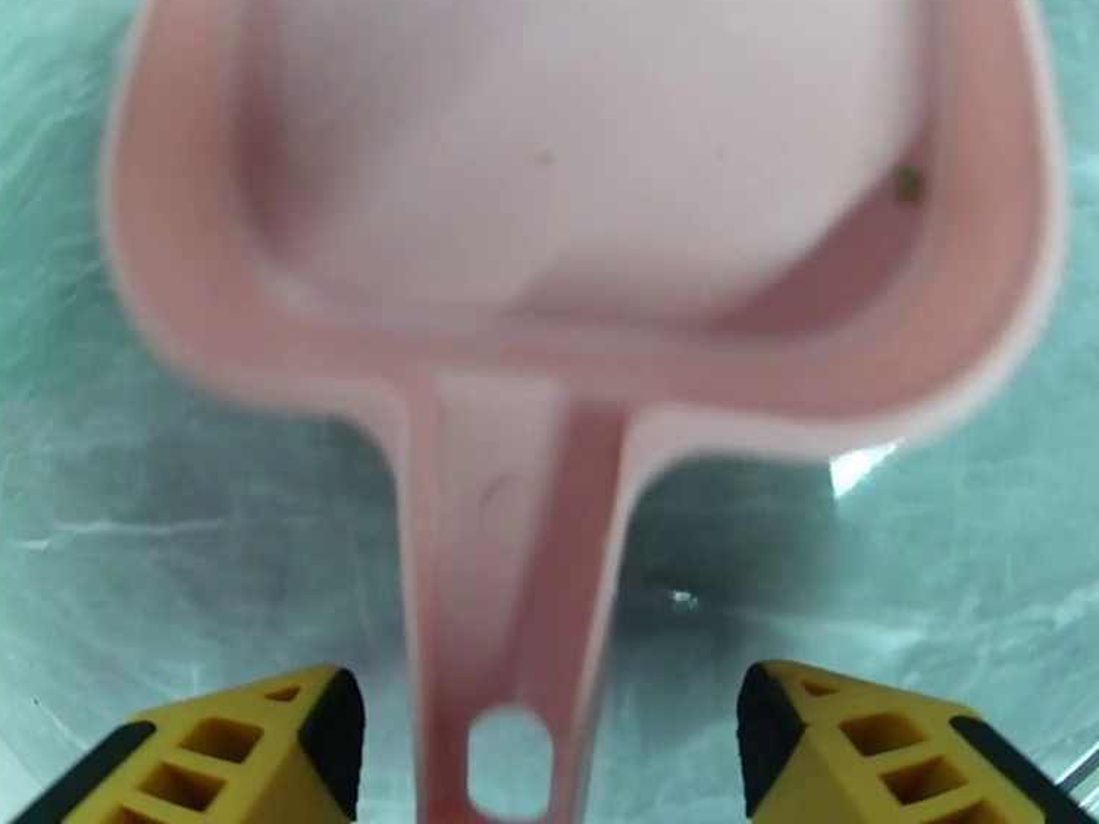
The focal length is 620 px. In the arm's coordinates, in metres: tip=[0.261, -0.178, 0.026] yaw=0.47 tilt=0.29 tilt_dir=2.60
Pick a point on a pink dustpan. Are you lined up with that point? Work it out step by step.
Pink dustpan: pixel (576, 212)
Going straight down, the gripper lands at: (570, 693)
Error right in the picture ≈ -0.003 m
Error up in the picture ≈ 0.074 m
Picture right, in the arm's axes = (cos(yaw), sin(yaw)) = (cos(0.47), sin(0.47)) = (0.892, 0.453)
Picture up, in the arm's axes = (-sin(yaw), cos(yaw)) = (-0.453, 0.892)
Move = error right * picture right + error up * picture up = -0.003 * (0.892, 0.453) + 0.074 * (-0.453, 0.892) = (-0.036, 0.065) m
New position = tip + move = (0.261, -0.178) + (-0.036, 0.065) = (0.225, -0.113) m
Distance to move = sqrt((-0.036)^2 + 0.065^2) = 0.074 m
Lined up (within 0.02 m)? 0.074 >= 0.02, so no
